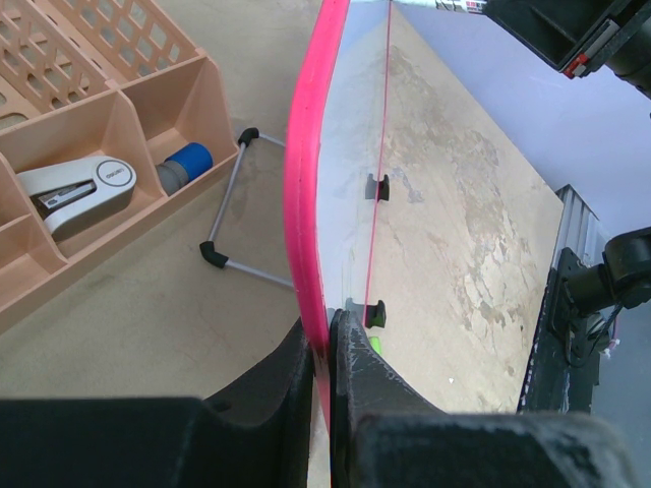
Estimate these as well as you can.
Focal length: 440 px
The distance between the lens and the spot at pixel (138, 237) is 33.2 cm.
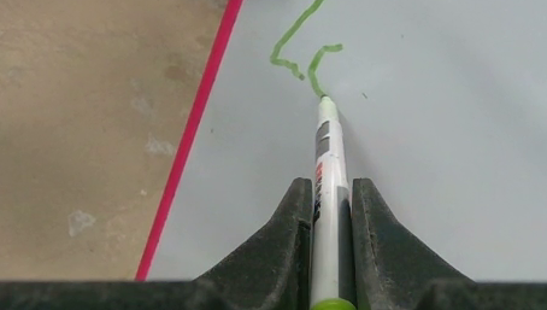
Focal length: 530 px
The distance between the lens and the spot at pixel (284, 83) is 22.3 cm.
